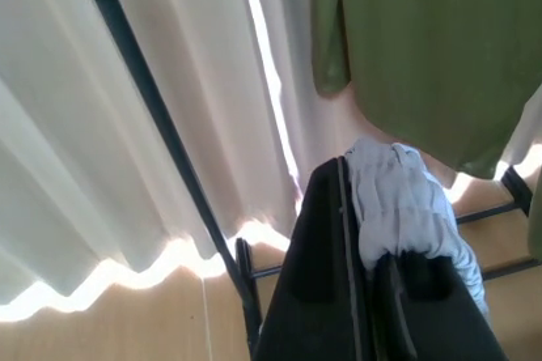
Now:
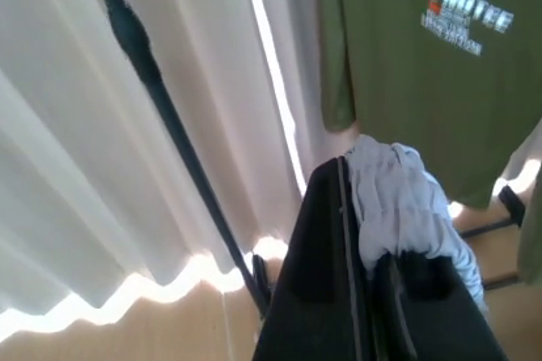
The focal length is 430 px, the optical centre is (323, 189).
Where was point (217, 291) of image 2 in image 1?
[197, 277]
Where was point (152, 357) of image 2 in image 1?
[123, 349]
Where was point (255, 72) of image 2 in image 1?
[235, 14]
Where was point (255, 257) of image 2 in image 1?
[239, 241]
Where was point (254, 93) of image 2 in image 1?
[234, 40]
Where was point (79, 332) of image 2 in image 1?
[43, 321]
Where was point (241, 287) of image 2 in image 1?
[222, 273]
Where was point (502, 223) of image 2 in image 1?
[505, 207]
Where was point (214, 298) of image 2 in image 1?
[193, 285]
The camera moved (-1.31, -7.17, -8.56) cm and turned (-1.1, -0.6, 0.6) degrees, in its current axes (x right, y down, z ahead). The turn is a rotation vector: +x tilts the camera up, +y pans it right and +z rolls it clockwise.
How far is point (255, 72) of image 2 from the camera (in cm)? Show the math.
Same point in image 1: (235, 14)
Lens distortion: small
With the camera's turn undone = (235, 14) rotated by (1.1, 0.6, -0.6) degrees = (237, 6)
Disparity in y = 6 - 72 = -66 px
Pixels from centre = 6 - 189 = -183 px
Depth = (focal length × move down - pixels from centre × move ahead) / disparity = (430 × (-7.17) - (-183) × (-8.56)) / (-66) = (-3083.1 - 1566.48) / (-66) = -4649.58 / (-66) = 70.4 cm
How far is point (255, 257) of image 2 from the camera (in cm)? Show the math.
Same point in image 1: (239, 241)
Lens distortion: small
With the camera's turn undone = (239, 241) rotated by (1.1, 0.6, -0.6) degrees = (244, 233)
Disparity in y = 233 - 257 = -24 px
Pixels from centre = 233 - 189 = 44 px
Depth = (focal length × move down - pixels from centre × move ahead) / disparity = (430 × (-7.17) - 44 × (-8.56)) / (-24) = (-3083.1 - (-376.64)) / (-24) = -2706.46 / (-24) = 112.8 cm
